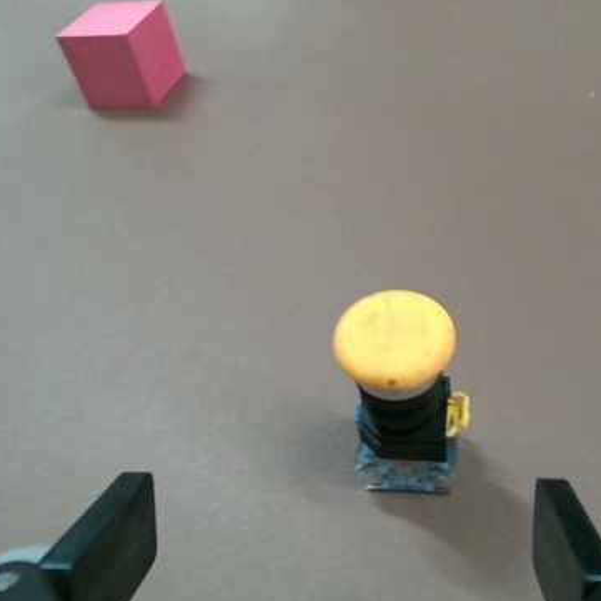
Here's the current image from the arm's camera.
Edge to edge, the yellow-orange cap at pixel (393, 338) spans 34mm.
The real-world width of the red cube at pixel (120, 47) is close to 79mm.
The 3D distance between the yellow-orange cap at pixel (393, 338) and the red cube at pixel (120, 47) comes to 371mm.
